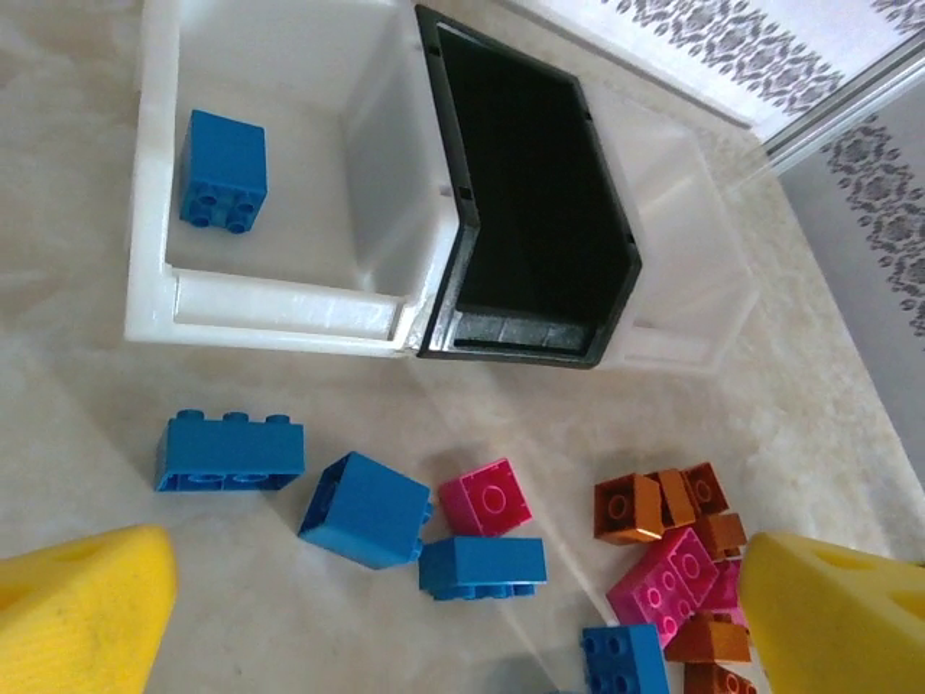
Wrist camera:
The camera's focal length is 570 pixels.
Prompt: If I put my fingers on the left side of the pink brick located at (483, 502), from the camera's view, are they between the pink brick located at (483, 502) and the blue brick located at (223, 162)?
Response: Yes

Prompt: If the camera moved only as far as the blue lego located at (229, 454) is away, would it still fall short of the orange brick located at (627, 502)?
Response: Yes

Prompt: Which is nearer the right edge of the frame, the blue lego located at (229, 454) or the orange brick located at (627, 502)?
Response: The orange brick

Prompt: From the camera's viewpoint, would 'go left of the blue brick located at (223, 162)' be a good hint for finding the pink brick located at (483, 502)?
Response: No

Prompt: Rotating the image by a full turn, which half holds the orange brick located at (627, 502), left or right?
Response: Right

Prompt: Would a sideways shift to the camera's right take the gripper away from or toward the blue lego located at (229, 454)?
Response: Away from

